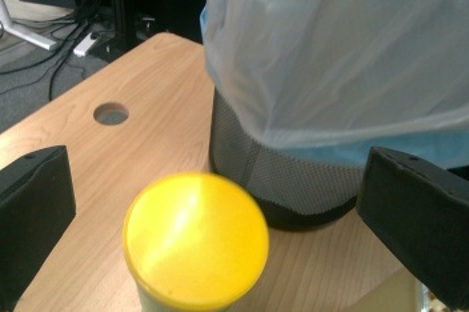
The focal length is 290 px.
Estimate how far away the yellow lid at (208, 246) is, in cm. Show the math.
Real span ≈ 6.8 cm
Edges: (123, 246), (268, 246)
Apparent span = 268 − 123 = 145 px
Distance from the camera = focal length × real span / apparent span = 290 × 6.8 / 145 = 13.6 cm
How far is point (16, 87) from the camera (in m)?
1.378
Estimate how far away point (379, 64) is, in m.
0.137
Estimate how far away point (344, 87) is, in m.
0.149
